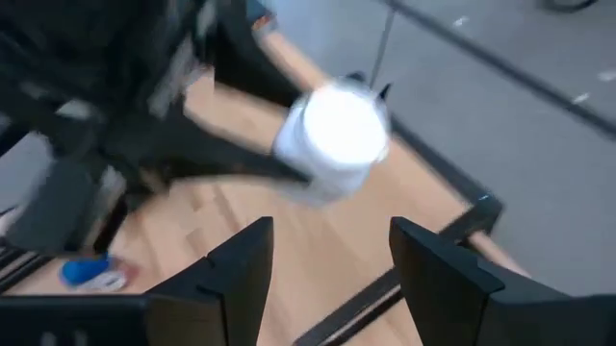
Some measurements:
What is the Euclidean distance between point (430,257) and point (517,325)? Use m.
0.03 m
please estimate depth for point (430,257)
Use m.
0.08 m
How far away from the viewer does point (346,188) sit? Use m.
0.16 m
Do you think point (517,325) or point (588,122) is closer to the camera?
point (517,325)
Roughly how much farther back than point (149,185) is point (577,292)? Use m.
0.90 m
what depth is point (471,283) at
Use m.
0.06 m
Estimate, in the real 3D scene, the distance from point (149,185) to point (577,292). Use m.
1.38 m
